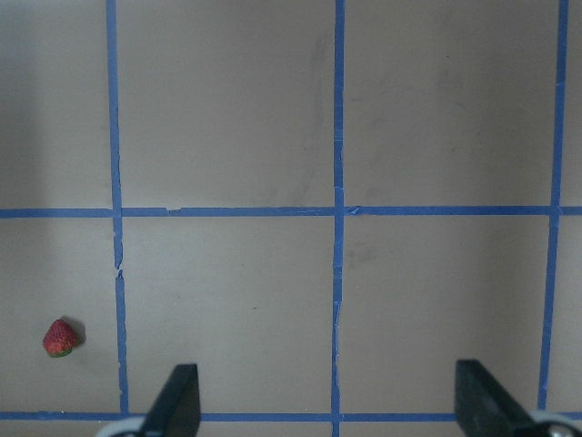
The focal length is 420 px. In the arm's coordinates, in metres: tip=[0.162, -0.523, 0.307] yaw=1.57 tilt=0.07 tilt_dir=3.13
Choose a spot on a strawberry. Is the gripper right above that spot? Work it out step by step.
Strawberry: pixel (59, 340)
Going straight down, the gripper lands at: (306, 264)
Offset right in the image ≈ -0.267 m
Offset up in the image ≈ -0.073 m
Image right, in the arm's axes = (cos(yaw), sin(yaw)) = (cos(1.57), sin(1.57)) = (0.001, 1.000)
Image up, in the arm's axes = (-sin(yaw), cos(yaw)) = (-1.000, 0.001)
Move = offset right * image right + offset up * image up = -0.267 * (0.001, 1.000) + (-0.073) * (-1.000, 0.001) = (0.073, -0.267) m
Target = tip + move = (0.162, -0.523) + (0.073, -0.267) = (0.235, -0.790) m
Distance to move = sqrt(0.073^2 + (-0.267)^2) = 0.277 m
Lined up (within 0.02 m)? 0.277 >= 0.02, so no
